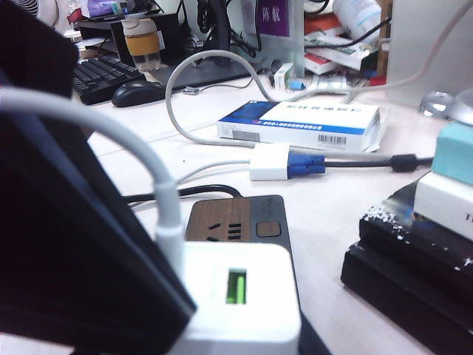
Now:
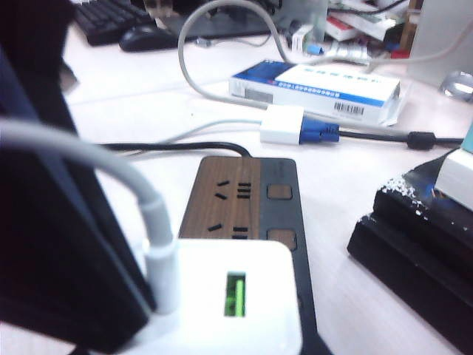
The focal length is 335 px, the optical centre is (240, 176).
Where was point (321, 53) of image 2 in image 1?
[303, 88]
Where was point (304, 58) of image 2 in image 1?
[286, 94]
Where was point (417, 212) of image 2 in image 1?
[399, 237]
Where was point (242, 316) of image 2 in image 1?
moved
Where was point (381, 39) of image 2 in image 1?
[358, 69]
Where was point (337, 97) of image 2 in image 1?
[319, 129]
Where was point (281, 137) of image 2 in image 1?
[269, 174]
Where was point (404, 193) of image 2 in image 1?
[385, 219]
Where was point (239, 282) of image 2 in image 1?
moved
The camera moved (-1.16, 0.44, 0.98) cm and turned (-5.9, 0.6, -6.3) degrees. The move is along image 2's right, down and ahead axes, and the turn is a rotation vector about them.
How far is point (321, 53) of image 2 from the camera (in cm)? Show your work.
Match in image 1: (303, 88)
Lens distortion: small
Corrected for the turn = (303, 88) rotated by (5.9, -0.6, 6.3) degrees = (313, 58)
Parallax in x = 313 − 321 = -8 px, too small to triangulate
Depth ≈ 59.4 cm
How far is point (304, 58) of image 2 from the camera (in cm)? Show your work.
Match in image 1: (286, 94)
Lens distortion: small
Corrected for the turn = (286, 94) rotated by (5.9, -0.6, 6.3) degrees = (295, 62)
Parallax in x = 295 − 304 = -9 px, too small to triangulate
Depth ≈ 57.7 cm
